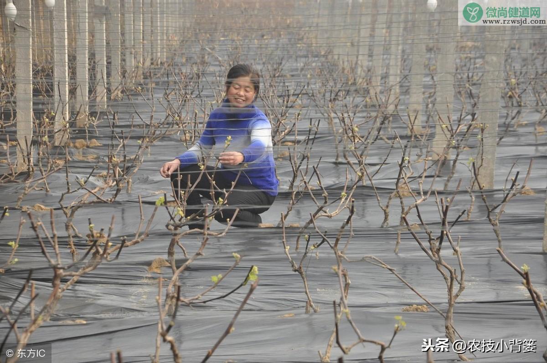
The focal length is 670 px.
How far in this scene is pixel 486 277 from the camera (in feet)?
8.91

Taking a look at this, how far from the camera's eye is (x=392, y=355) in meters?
2.02

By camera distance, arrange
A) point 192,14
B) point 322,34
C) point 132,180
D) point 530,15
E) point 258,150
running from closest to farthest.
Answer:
point 258,150
point 132,180
point 530,15
point 192,14
point 322,34

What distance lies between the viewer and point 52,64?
19.3ft

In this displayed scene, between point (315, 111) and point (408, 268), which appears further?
point (315, 111)

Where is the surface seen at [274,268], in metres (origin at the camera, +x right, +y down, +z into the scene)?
(0.00, 0.36, 2.81)

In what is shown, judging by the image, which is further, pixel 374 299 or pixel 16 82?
pixel 16 82

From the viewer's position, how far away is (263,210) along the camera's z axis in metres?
3.31

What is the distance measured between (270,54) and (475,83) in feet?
12.3

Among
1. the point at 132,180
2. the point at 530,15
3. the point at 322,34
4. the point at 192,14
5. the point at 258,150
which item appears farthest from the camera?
the point at 322,34

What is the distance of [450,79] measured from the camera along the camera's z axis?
4863 mm

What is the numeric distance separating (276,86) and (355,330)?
4.69m

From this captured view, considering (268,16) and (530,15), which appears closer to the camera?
(530,15)

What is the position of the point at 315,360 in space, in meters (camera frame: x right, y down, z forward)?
(0.12, 0.53, 1.97)

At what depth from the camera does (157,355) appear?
1532 mm

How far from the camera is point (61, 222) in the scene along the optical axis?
345 cm

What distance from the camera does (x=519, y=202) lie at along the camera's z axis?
378 centimetres

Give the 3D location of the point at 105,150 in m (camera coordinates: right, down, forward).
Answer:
(-1.33, -0.25, 5.32)

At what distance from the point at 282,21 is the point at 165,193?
22.3 meters

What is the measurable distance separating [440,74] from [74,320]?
339 centimetres

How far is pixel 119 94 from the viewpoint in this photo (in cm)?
645

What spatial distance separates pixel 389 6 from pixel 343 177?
8.18 metres

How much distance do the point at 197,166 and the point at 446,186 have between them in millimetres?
1547
